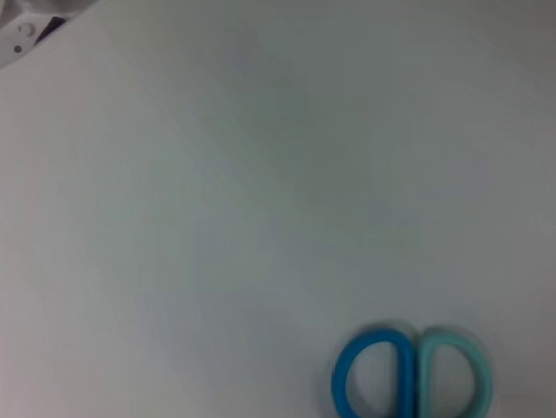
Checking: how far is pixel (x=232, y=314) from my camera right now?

about 8.1 in

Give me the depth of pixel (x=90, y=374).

about 7.8 in

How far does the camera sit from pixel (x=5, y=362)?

about 7.7 in

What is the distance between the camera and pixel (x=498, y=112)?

about 8.6 in

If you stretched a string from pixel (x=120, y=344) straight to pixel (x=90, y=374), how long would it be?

about 0.5 in

